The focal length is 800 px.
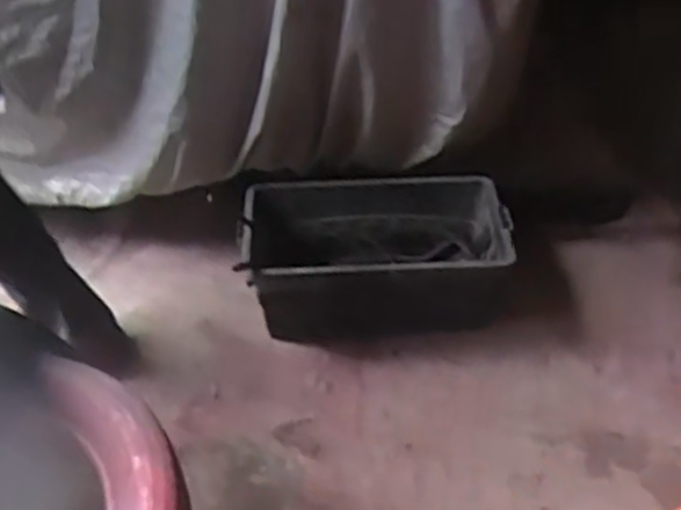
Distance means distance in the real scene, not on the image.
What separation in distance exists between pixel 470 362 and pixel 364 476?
368 mm

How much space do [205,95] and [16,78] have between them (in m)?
0.369

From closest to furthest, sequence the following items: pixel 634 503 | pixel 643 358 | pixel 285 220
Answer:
pixel 634 503 < pixel 643 358 < pixel 285 220

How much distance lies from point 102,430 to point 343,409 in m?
0.663

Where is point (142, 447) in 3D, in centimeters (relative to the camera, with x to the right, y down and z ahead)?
(-24.0, 23.4, 97.5)

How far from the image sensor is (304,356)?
171.7 centimetres

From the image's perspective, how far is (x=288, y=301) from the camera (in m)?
1.675

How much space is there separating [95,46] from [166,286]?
1.844 ft

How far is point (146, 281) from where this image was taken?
1875 millimetres

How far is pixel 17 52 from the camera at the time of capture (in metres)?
1.580

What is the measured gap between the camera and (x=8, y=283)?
4.935ft

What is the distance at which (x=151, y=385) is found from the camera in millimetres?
1647

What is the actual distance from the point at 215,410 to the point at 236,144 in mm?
573

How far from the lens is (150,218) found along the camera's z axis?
1940mm

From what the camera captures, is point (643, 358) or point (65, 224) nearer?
point (643, 358)

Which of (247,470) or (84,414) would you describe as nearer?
(84,414)

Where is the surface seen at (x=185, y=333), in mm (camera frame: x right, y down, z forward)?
(-342, 173, 1770)

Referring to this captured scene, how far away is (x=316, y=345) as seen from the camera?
1.732 meters

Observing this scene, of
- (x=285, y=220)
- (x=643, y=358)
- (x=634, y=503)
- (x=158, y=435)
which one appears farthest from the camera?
(x=285, y=220)

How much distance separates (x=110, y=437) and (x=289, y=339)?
0.757 metres

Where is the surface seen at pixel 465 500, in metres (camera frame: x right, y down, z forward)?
(0.226, 0.443, 1.433)

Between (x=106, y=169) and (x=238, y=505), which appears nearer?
(x=238, y=505)

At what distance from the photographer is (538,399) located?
5.181ft
